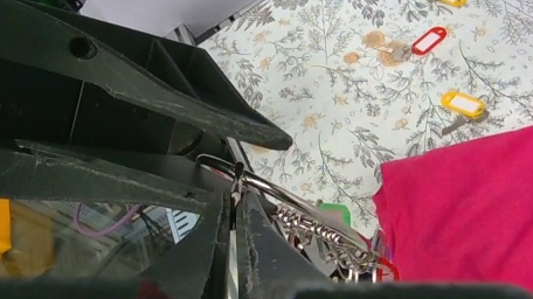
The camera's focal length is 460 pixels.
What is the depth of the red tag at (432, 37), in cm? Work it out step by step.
Real size ≈ 4.8 cm
Edges: (414, 53), (443, 28)
Apparent size = √((443 - 414)² + (53 - 28)²) = 38 px
Depth = focal length · real size / apparent size = 460 · 4.8 / 38 = 58.1 cm
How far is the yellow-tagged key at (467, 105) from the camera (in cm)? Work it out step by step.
Real size ≈ 4.8 cm
Edges: (442, 95), (483, 112)
Apparent size = √((483 - 442)² + (112 - 95)²) = 44 px
Depth = focal length · real size / apparent size = 460 · 4.8 / 44 = 50.2 cm
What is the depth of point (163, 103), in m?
0.160
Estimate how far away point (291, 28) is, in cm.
69.6
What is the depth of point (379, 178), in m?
0.513
